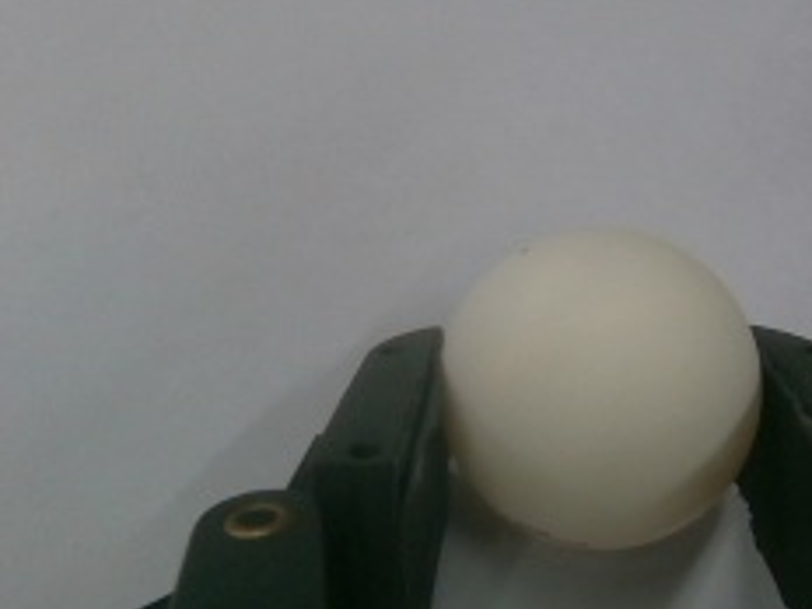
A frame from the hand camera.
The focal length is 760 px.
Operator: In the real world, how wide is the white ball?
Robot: 3.3 centimeters
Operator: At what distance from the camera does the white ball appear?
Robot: 6.9 centimeters
